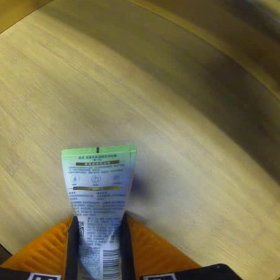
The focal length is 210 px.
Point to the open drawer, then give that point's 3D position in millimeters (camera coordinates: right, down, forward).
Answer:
(86, 73), at (-46, -69, 175)

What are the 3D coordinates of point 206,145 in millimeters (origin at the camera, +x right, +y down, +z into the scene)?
(56, 5, 171)

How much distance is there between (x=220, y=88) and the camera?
7.29 inches

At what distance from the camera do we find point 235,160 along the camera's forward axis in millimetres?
169

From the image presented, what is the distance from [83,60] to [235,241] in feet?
0.770

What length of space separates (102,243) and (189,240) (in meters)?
0.072

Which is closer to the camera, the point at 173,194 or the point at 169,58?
the point at 173,194

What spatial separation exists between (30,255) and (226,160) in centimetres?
16.1

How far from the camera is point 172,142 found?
0.168 m

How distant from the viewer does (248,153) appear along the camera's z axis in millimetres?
172

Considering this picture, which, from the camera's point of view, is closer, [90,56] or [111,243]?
[111,243]

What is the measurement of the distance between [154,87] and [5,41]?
0.173 meters

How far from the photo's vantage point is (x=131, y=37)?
0.194 meters

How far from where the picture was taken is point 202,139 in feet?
0.564

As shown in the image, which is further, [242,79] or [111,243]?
[242,79]

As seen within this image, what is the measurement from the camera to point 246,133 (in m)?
0.176

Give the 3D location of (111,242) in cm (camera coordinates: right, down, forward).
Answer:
(-1.5, 7.6, 12.0)

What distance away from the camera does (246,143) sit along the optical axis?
17.4cm
